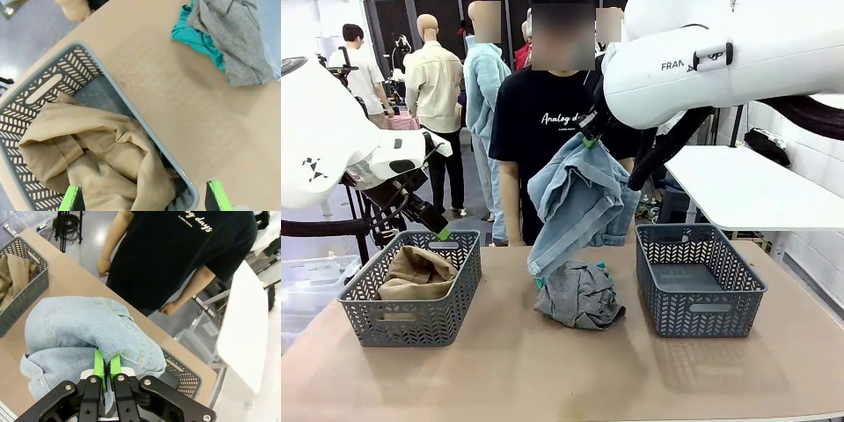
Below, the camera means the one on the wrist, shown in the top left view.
1. Estimate the distance between the camera and the teal tee at (202, 36).
1. 40.2 centimeters 2. 73.9 centimeters
1. 40.2 centimeters
2. Give the 3D distance separating the teal tee at (202, 36) and point (24, 108).
1. 35.5 centimeters 2. 60.1 centimeters
1. 35.5 centimeters
3. Could you figure out which of point (167, 162) and point (4, 2) is farther away?
1. point (167, 162) 2. point (4, 2)
2. point (4, 2)
4. am i right that point (103, 93) is further from camera than point (77, 54)
1. No 2. Yes
2. Yes
5. Quick one: depth of point (24, 108)?
1. 38.6 centimeters 2. 18.8 centimeters
1. 38.6 centimeters
6. Compute the depth of point (224, 129) in camera coordinates.
1. 24.9 centimeters 2. 39.4 centimeters
2. 39.4 centimeters
7. How far would I have to move to get from point (4, 2) to point (217, 97) in a straight line?
1. 196.2 centimeters 2. 401.9 centimeters
1. 196.2 centimeters
8. What is the true 3D distance from point (167, 162) to point (77, 54)?
1. 52.8 centimeters 2. 24.1 centimeters
2. 24.1 centimeters
